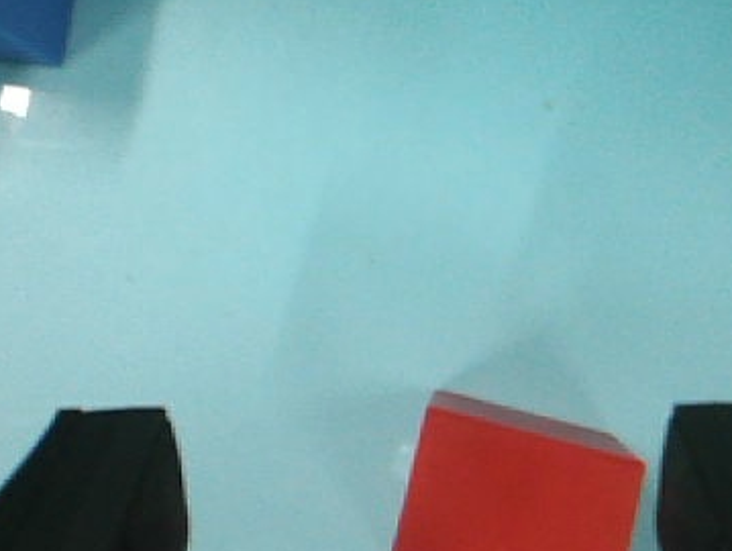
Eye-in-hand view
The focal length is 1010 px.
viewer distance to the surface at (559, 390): 19 cm
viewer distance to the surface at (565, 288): 20 cm
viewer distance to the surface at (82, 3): 21 cm
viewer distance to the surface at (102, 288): 21 cm
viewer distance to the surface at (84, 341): 21 cm
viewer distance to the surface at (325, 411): 20 cm
